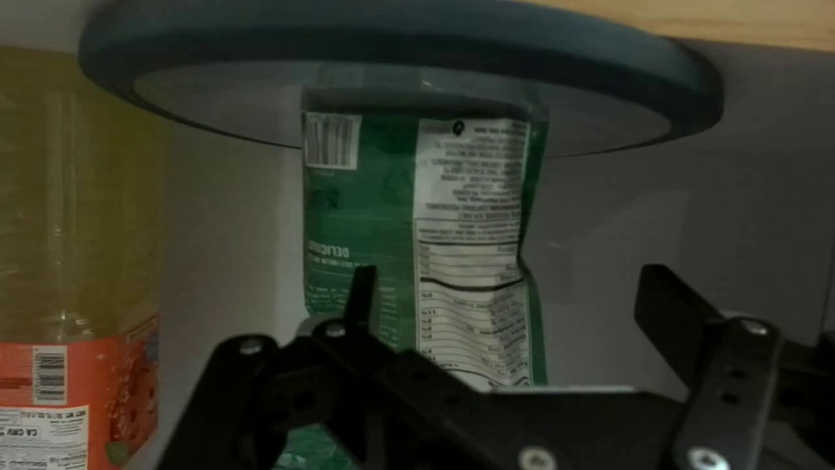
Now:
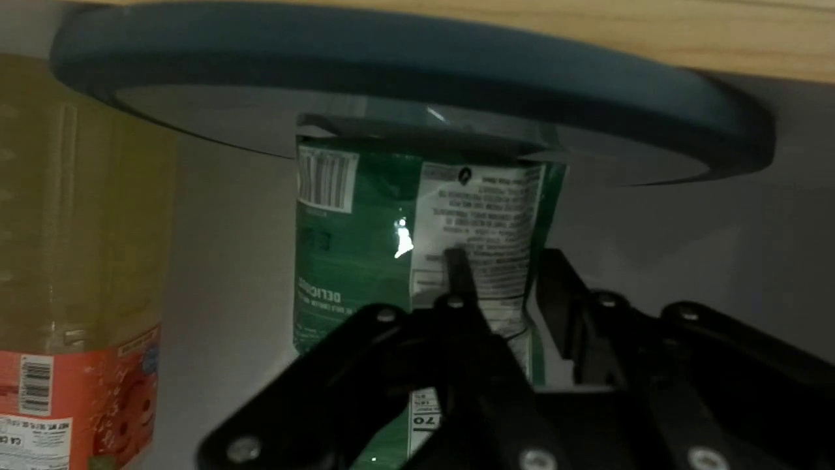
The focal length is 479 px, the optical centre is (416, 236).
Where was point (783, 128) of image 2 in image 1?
[728, 88]
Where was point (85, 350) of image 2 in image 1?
[96, 338]
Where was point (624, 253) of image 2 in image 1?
[585, 218]
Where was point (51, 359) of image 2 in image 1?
[64, 348]
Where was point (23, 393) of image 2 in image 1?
[37, 384]
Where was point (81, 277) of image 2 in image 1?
[88, 266]
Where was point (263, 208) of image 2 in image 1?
[243, 197]
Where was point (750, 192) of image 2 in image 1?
[690, 156]
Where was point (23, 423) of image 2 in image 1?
[38, 414]
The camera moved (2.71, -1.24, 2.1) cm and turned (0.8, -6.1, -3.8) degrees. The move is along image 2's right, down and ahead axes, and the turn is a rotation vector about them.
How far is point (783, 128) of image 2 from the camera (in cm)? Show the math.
Same point in image 1: (728, 88)
Lens distortion: small
With the camera's turn undone = (728, 88) rotated by (-0.8, 6.1, 3.8) degrees = (815, 108)
Parallax in x = 815 - 783 = 32 px
Pixels from centre = 815 - 416 = 399 px
Depth = (focal length * move right - pixels from centre * move ahead) / parallax = (479 * 2.71 - 399 * 2.1) / 32 = (1298.09 - 837.9) / 32 = 460.19 / 32 = 14.4 cm
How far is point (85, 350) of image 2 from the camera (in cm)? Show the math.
Same point in image 1: (96, 338)
Lens distortion: small
With the camera's turn undone = (96, 338) rotated by (-0.8, 6.1, 3.8) degrees = (159, 320)
Parallax in x = 159 - 85 = 74 px
Pixels from centre = 159 - 416 = -257 px
Depth = (focal length * move right - pixels from centre * move ahead) / parallax = (479 * 2.71 - (-257) * 2.1) / 74 = (1298.09 - (-539.7)) / 74 = 1837.79 / 74 = 24.8 cm
